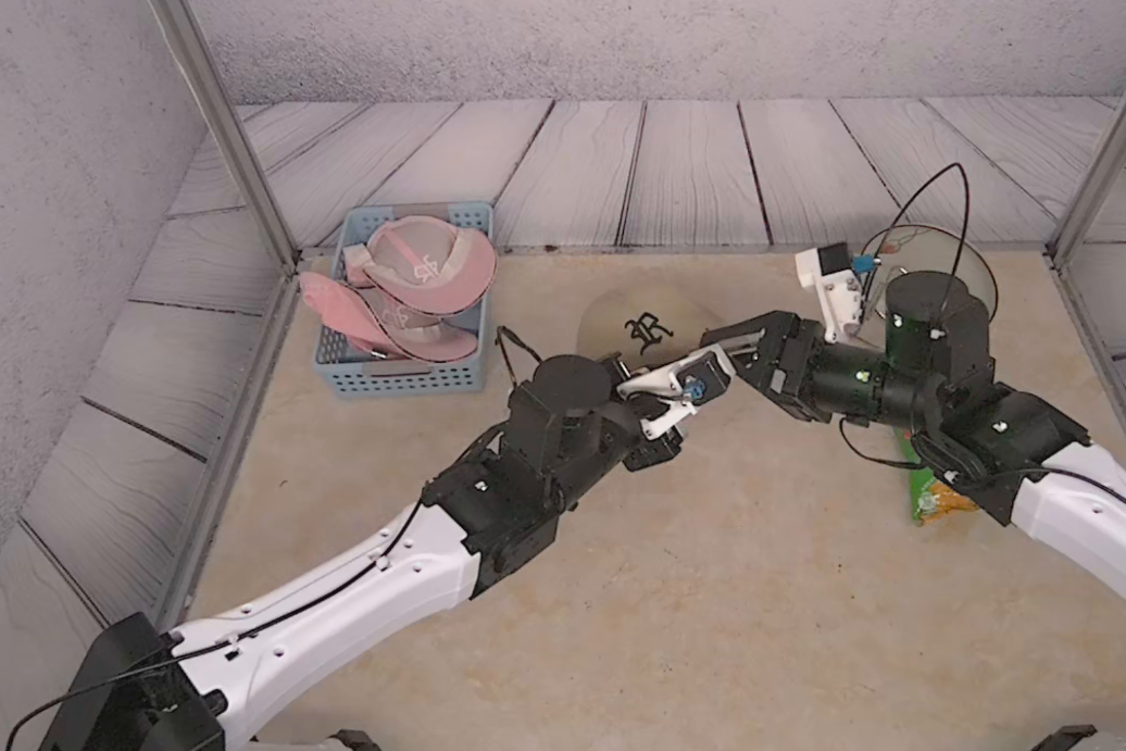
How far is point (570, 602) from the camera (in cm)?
89.3
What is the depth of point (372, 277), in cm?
108.8
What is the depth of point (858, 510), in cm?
95.8
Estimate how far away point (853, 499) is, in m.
0.973
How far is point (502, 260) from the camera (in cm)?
125.2
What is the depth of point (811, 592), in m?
0.902
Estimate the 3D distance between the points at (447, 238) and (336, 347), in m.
0.213
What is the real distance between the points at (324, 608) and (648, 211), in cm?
83.0
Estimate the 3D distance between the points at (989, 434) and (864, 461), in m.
0.119
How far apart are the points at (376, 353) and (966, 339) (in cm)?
75.2
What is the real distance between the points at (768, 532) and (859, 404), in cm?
35.7
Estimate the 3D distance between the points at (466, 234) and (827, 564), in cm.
65.1
